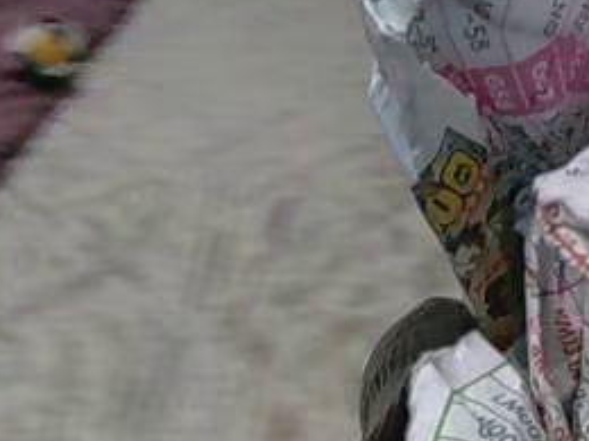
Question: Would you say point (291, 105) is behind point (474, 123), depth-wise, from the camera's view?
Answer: yes

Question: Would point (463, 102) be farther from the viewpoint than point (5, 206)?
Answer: no

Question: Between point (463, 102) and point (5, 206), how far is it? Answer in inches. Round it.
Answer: 31

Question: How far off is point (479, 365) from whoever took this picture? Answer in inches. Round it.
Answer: 3

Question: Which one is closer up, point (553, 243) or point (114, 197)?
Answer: point (553, 243)

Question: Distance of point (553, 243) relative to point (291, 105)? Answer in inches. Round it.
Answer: 34

